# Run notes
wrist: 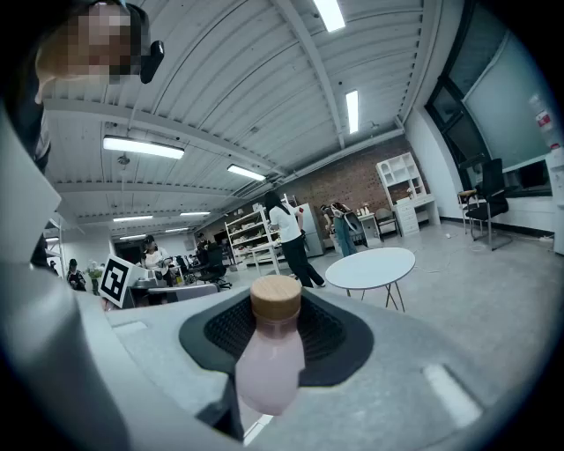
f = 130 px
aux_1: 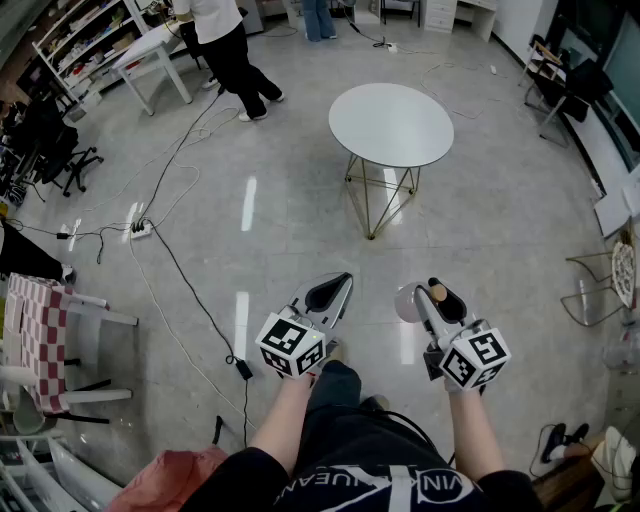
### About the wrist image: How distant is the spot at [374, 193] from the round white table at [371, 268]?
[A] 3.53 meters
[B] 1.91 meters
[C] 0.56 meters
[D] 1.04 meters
A

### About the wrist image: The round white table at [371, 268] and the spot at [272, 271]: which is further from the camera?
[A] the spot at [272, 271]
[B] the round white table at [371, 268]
A

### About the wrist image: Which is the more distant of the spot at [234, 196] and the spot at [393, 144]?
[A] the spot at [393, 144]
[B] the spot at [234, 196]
B

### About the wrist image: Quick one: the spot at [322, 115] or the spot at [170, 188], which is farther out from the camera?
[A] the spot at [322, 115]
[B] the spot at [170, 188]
B

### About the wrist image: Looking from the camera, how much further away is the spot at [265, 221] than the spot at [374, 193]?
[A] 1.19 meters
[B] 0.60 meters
A

